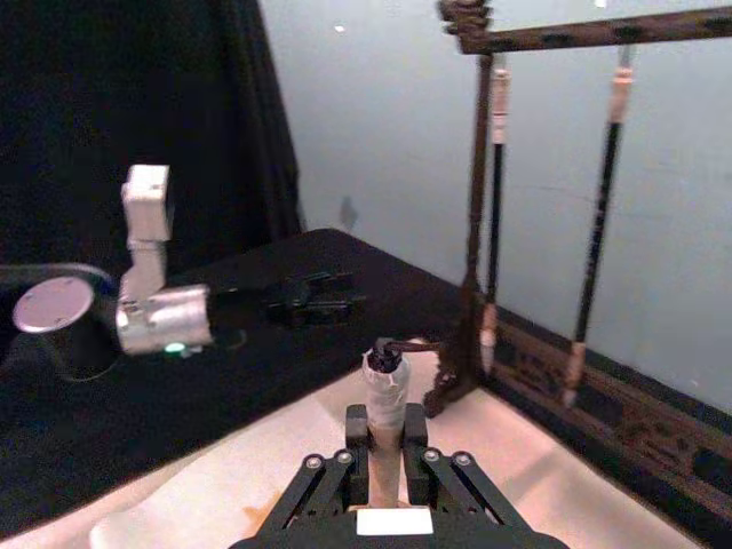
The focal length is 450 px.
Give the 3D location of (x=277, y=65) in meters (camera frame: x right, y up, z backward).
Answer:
(-0.179, 0.436, -0.933)

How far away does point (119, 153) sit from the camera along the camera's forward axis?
823mm

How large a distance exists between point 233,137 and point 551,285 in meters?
0.72

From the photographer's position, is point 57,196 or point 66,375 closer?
point 66,375

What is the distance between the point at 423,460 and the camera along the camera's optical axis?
0.14m

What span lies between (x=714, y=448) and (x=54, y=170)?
3.071 feet

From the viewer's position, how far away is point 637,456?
13.01 inches

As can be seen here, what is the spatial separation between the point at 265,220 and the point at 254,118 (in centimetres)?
22.8

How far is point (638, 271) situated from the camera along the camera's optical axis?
46.1cm

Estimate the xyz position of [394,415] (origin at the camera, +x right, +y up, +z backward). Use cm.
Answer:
(1.0, -4.5, -14.5)

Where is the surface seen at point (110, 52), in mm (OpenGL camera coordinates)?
(-440, 388, -776)

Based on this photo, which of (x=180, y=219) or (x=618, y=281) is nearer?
(x=618, y=281)

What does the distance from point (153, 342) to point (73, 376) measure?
0.258 ft

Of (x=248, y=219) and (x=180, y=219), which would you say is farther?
(x=248, y=219)

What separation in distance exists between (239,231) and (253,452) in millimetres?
680

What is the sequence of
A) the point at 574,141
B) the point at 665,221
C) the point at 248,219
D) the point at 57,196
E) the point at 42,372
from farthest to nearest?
the point at 248,219
the point at 57,196
the point at 42,372
the point at 574,141
the point at 665,221

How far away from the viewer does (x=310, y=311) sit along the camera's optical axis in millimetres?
404

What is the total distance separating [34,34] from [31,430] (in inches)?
23.99

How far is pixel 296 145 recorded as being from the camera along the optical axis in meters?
0.99

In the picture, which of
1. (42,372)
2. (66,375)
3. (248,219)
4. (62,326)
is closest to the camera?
(62,326)

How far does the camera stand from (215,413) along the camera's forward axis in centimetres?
49.2

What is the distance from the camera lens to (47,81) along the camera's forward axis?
729mm

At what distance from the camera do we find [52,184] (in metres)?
0.77
